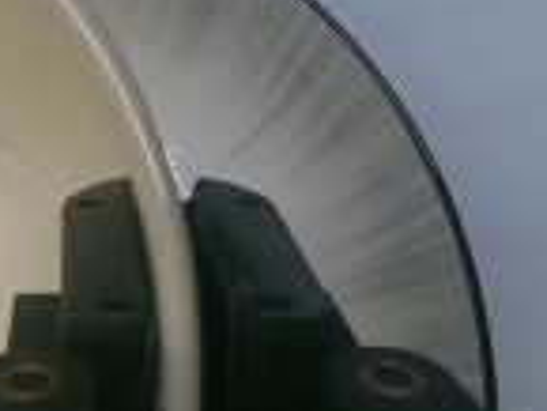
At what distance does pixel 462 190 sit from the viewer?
0.164m

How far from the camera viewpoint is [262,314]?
76 millimetres

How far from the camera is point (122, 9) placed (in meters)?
0.148

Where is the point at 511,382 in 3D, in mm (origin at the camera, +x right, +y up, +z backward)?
(40, -31, -157)

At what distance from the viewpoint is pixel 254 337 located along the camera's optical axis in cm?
7.5

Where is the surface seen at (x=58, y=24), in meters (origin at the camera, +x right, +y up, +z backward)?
(-0.025, 0.021, -0.094)

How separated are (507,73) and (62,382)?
4.96 inches

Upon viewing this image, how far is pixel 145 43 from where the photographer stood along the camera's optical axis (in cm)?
14.9

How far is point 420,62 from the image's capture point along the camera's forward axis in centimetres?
16.9

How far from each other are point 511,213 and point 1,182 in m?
0.094

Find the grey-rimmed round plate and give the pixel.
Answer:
[314, 122]

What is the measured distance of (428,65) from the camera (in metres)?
0.169

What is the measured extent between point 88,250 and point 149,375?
15 millimetres

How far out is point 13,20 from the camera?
106mm
